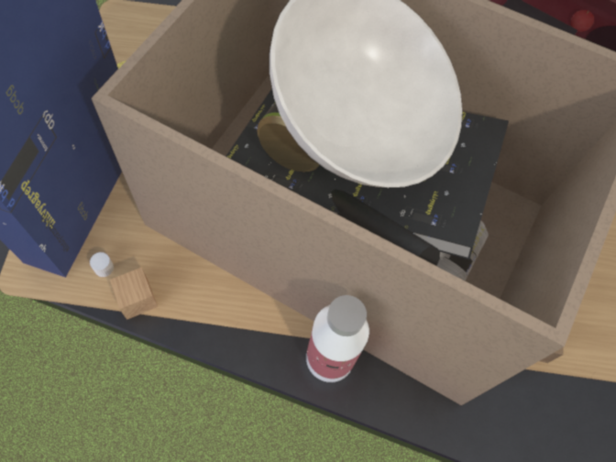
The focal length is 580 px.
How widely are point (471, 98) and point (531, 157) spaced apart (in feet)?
0.30

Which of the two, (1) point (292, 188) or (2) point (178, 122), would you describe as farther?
(2) point (178, 122)

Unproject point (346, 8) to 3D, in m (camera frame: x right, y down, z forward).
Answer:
(0.032, -0.192, 0.507)

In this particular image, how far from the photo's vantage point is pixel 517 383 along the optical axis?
59.3 centimetres

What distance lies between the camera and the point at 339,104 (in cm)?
51.6

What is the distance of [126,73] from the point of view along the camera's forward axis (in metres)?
0.46

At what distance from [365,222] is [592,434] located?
1.033 ft

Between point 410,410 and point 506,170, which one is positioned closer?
point 410,410

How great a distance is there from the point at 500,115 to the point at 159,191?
1.139 feet

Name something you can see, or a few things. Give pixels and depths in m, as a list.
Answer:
- block (133, 293): 0.572 m
- bottle (337, 338): 0.473 m
- cap (102, 264): 0.599 m
- bowl (366, 89): 0.535 m

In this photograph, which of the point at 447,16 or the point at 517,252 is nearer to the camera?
the point at 447,16

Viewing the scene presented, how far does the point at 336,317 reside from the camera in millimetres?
458

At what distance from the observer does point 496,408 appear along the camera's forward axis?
1.907 ft

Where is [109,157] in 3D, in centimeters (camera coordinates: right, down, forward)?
(-21.6, -8.0, 62.6)

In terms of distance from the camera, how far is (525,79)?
21.66 inches

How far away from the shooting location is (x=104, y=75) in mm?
562

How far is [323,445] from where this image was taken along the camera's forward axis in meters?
1.44

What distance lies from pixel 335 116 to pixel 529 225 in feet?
0.94
